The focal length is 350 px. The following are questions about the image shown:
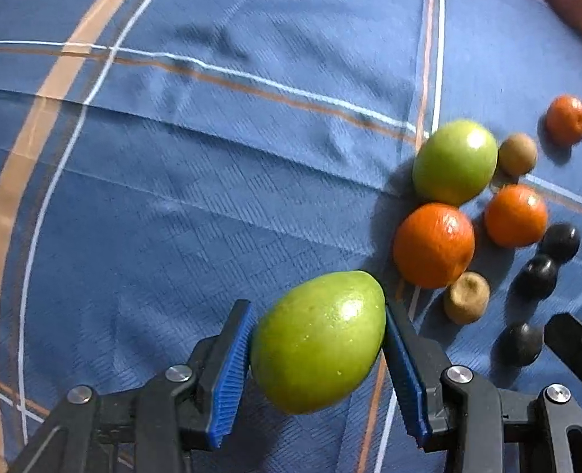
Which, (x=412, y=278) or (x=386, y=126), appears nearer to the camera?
(x=412, y=278)

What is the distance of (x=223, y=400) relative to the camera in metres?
0.074

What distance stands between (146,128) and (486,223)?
0.622ft

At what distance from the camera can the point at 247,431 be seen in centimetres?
14.6

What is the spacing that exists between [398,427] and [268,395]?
9.7 centimetres

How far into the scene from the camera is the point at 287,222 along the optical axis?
165 mm

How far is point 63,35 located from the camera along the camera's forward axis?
6.64 inches

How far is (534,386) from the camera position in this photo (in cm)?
16.3

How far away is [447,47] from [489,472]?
0.790 ft

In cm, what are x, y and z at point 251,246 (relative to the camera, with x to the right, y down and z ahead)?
(-1.9, 0.5, 16.1)

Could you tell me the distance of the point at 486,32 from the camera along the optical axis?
0.201 metres

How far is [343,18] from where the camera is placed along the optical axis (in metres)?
0.187

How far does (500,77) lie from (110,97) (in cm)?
25.9

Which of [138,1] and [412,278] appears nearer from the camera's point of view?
[412,278]

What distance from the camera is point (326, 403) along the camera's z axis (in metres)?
0.097

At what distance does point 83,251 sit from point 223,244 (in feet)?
0.244

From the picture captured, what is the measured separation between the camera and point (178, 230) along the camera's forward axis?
15.9 centimetres

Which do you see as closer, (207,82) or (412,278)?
(412,278)

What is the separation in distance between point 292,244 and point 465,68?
16.8 centimetres

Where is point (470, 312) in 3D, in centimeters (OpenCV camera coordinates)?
(8.6, 3.8, 14.7)

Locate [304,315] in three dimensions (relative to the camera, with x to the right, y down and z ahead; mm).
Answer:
(4, 23, 100)
